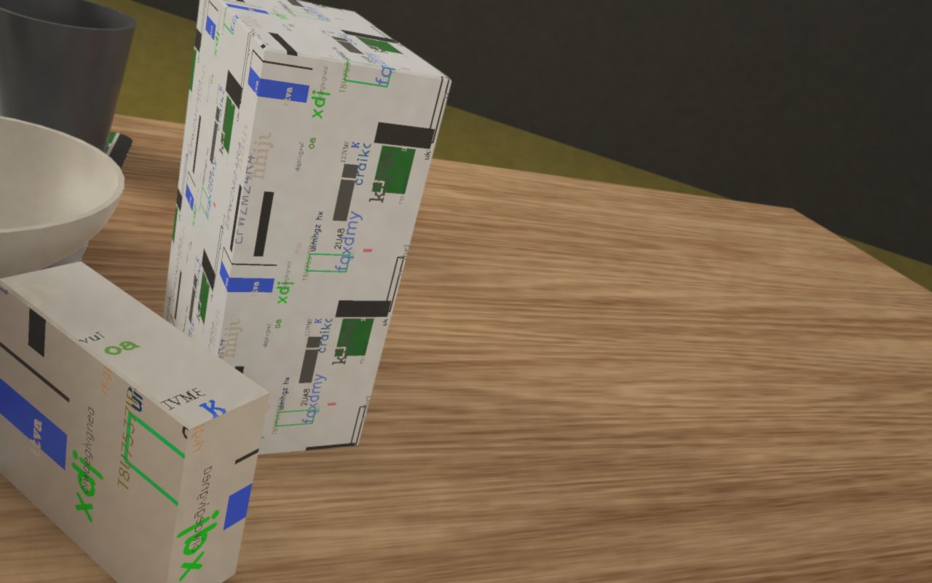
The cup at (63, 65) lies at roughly 46.6 cm from the camera.
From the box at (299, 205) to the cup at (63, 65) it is 28.7 cm.
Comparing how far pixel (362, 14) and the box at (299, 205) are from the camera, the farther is pixel (362, 14).
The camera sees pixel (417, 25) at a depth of 354.5 cm.
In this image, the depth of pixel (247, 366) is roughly 28.9 cm.
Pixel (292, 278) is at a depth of 27.9 cm.
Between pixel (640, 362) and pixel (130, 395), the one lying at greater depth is pixel (640, 362).
